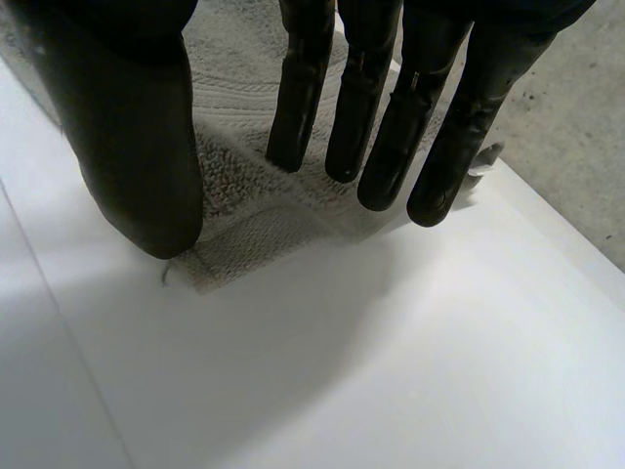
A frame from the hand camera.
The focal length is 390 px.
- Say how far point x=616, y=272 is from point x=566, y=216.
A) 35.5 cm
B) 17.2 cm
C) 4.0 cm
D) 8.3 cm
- D)
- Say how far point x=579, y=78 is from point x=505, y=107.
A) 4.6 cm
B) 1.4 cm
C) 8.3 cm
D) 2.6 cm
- C)
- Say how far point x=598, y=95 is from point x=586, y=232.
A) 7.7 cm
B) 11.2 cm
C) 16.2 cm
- C)
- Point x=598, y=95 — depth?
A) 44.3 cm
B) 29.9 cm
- A)
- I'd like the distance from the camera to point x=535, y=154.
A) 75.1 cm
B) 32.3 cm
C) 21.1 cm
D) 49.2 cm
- D)
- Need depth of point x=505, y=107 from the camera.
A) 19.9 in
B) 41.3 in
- A)
